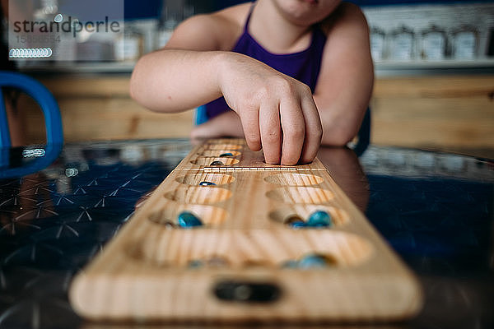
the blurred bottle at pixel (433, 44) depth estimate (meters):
3.18
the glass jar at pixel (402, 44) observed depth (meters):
3.20
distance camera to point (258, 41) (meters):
2.03
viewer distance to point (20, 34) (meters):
3.41
